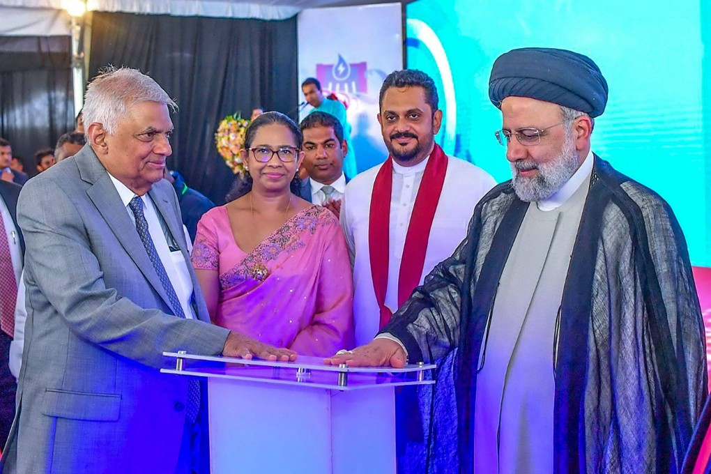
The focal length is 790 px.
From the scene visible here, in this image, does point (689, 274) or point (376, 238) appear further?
point (376, 238)

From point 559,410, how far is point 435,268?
0.71 meters

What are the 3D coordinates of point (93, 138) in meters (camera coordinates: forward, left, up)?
(2.54, 0.84, 0.32)

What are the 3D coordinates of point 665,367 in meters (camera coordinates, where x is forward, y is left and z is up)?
(2.16, -0.84, -0.36)

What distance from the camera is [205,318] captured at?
9.02 feet

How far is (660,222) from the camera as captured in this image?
223 cm

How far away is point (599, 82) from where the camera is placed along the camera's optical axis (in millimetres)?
2488

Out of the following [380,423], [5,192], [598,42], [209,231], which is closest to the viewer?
[380,423]

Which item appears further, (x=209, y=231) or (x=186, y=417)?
(x=209, y=231)

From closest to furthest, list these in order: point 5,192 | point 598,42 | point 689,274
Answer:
point 689,274
point 5,192
point 598,42

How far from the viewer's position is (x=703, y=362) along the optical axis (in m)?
2.20

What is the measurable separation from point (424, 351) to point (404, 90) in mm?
1461

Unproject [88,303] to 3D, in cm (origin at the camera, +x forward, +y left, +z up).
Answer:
(227, 76, -19)

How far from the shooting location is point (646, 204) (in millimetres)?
2258

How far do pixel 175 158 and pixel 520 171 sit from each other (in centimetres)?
661

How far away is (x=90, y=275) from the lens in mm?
2273

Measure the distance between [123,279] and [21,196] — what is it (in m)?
0.39

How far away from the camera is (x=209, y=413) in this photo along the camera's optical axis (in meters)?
1.83

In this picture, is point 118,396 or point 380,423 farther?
point 118,396

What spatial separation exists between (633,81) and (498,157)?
1.59 meters

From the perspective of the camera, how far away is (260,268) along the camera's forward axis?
3121 mm

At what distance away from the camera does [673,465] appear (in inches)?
84.4

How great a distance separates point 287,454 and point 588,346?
97cm
